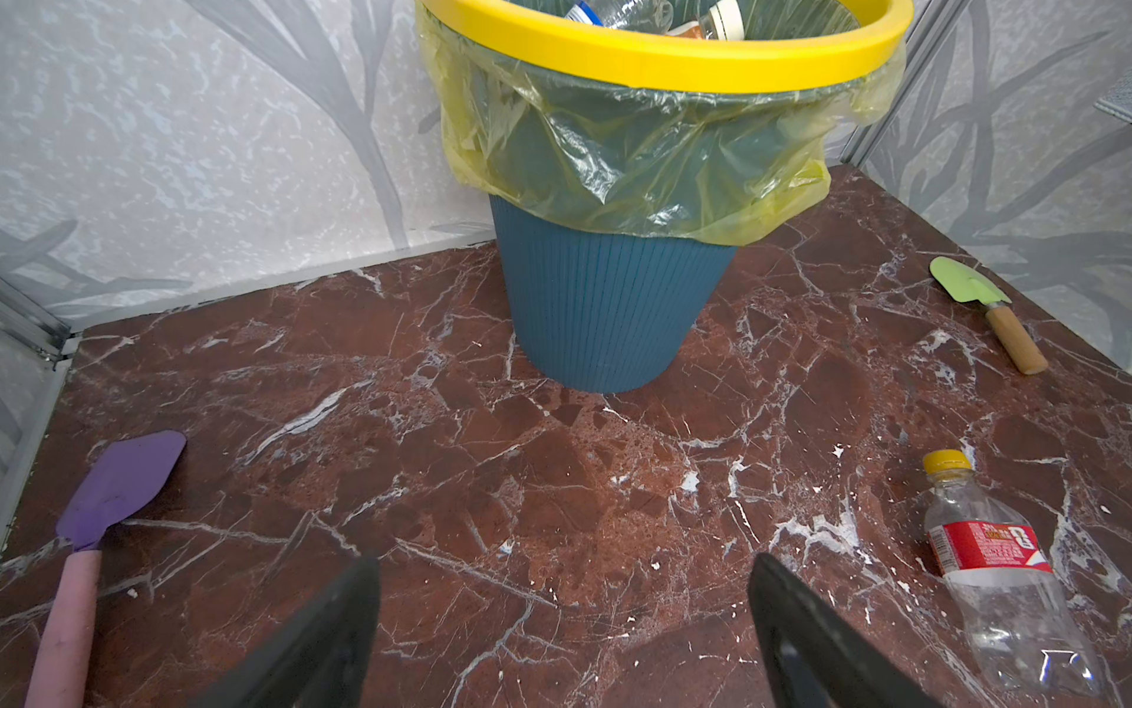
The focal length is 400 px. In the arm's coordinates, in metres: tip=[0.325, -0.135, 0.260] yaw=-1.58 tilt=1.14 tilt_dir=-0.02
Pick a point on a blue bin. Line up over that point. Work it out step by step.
Blue bin: at (607, 296)
Spot straight below the gripper: (546, 656)
Offset right in the image ~ 0.038 m
Offset up in the image ~ 0.191 m
Image right, in the arm's axes = (cos(yaw), sin(yaw)) = (cos(-1.58), sin(-1.58)) = (-0.009, -1.000)
Image up, in the arm's axes = (-sin(yaw), cos(yaw)) = (1.000, -0.009)
Move = offset right * image right + offset up * image up = 0.038 * (-0.009, -1.000) + 0.191 * (1.000, -0.009) = (0.191, -0.040) m
Goal = tip + move = (0.325, -0.135) + (0.191, -0.040) = (0.516, -0.175) m
Length of the move = sqrt(0.191**2 + (-0.040)**2) = 0.195 m
Lined up before the move (within 0.02 m)? 0.195 >= 0.02, so no
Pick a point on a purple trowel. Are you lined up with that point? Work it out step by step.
Purple trowel: at (131, 470)
Spot straight below the gripper: (546, 656)
Offset right in the image ~ -0.354 m
Offset up in the image ~ 0.120 m
Image right, in the arm's axes = (cos(yaw), sin(yaw)) = (cos(-1.58), sin(-1.58)) = (-0.009, -1.000)
Image up, in the arm's axes = (-sin(yaw), cos(yaw)) = (1.000, -0.009)
Move = offset right * image right + offset up * image up = -0.354 * (-0.009, -1.000) + 0.120 * (1.000, -0.009) = (0.123, 0.353) m
Goal = tip + move = (0.325, -0.135) + (0.123, 0.353) = (0.448, 0.218) m
Length of the move = sqrt(0.123**2 + 0.353**2) = 0.374 m
Lined up (within 0.02 m)? 0.374 >= 0.02, so no
